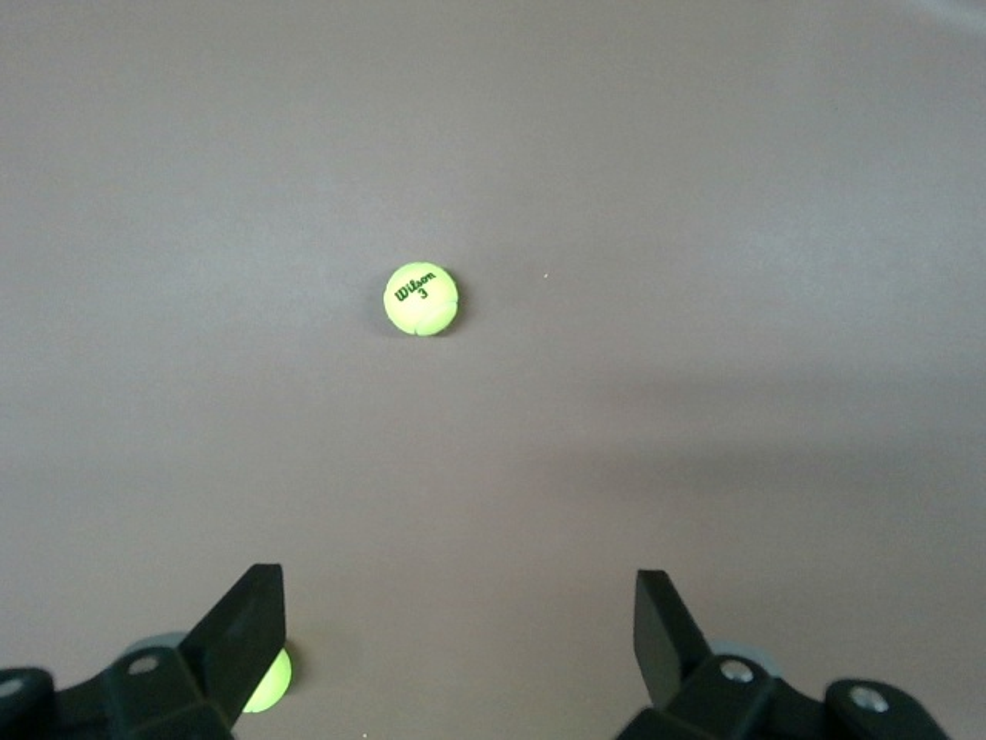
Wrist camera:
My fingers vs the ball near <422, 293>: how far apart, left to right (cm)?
left 5.8 cm
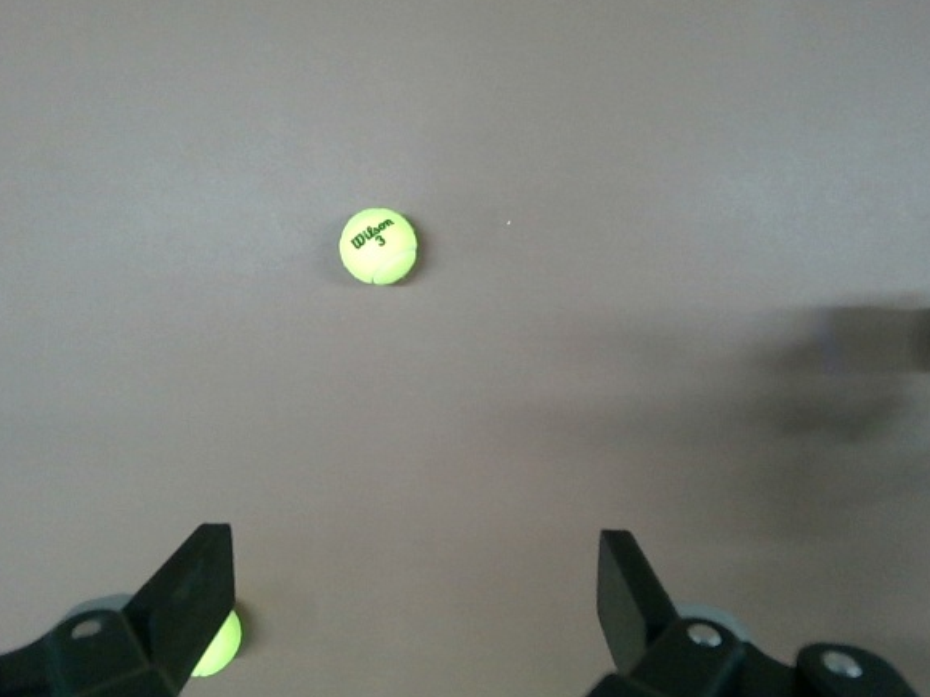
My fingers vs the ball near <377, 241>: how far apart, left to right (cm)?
left 5.7 cm
